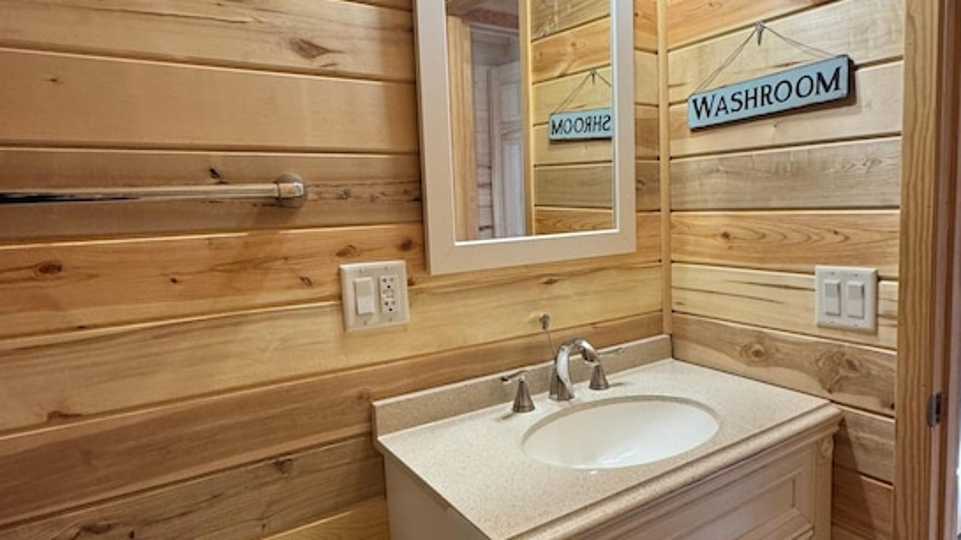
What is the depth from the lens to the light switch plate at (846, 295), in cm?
120.6
